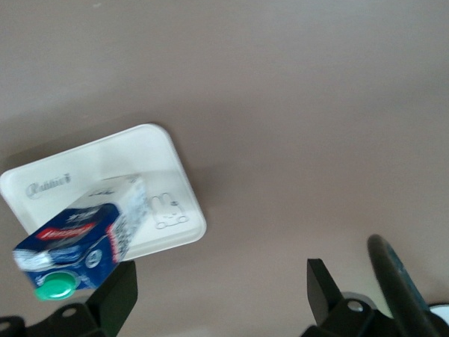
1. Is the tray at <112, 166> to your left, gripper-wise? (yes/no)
yes
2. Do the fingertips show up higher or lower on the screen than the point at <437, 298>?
higher
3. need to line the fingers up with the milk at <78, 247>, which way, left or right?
left
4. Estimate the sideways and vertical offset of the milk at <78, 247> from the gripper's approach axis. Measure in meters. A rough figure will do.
0.15 meters to the left, 0.04 meters down
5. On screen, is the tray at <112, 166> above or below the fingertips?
above
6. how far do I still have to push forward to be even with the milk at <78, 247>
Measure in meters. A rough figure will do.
about 0.12 meters
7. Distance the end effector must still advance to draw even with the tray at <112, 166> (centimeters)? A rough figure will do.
about 30 centimeters
